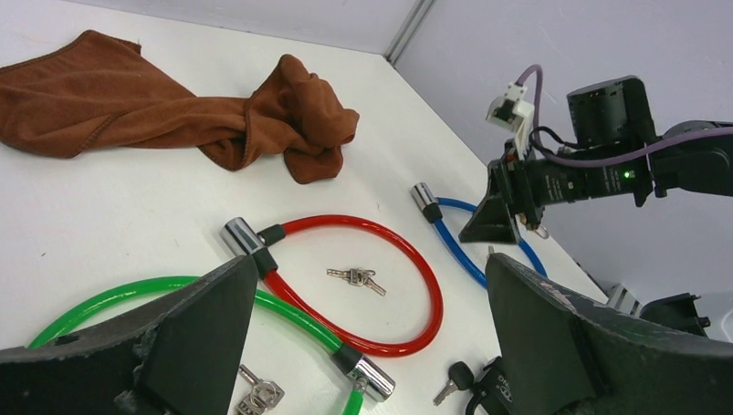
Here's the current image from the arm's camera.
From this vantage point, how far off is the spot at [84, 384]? 2.4 inches.
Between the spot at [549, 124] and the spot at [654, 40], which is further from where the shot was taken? The spot at [549, 124].
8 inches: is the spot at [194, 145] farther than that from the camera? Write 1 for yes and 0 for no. 1
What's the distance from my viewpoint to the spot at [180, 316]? 3.6 inches.
